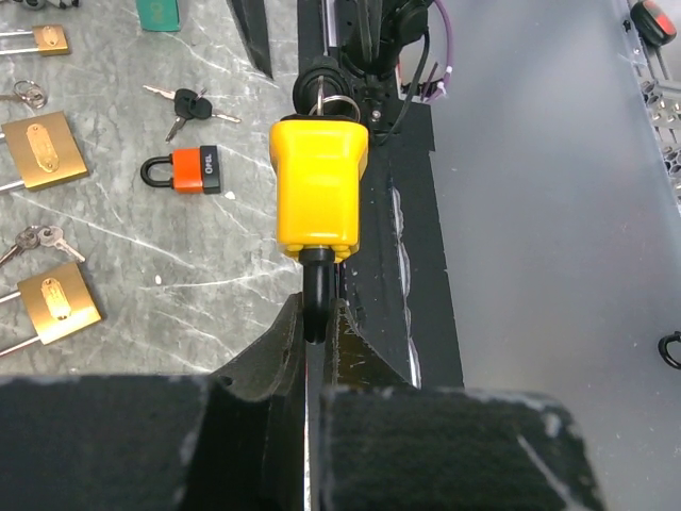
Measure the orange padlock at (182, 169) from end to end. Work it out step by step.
Real size ≈ 7.4 cm
Opposite edges: (140, 169), (219, 169)
Size in the image = 219 − 140 = 79 px
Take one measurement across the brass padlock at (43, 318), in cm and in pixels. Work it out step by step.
Real size ≈ 5.5 cm
Opposite edges: (27, 279), (52, 341)
Size in the image = √((52 − 27)² + (341 − 279)²) = 67 px
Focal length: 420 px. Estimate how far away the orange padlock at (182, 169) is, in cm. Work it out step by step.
Depth = focal length × real size / size in the image = 420 × 7.4 / 79 = 39.3 cm
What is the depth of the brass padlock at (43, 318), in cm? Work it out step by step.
Depth = focal length × real size / size in the image = 420 × 5.5 / 67 = 34.5 cm
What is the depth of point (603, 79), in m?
0.625
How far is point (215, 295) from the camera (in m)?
0.382
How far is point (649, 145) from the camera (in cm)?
60.8
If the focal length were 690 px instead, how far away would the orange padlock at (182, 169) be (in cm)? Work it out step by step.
Depth = focal length × real size / size in the image = 690 × 7.4 / 79 = 64.6 cm
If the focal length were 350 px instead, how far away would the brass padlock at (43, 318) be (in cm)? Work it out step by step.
Depth = focal length × real size / size in the image = 350 × 5.5 / 67 = 28.7 cm
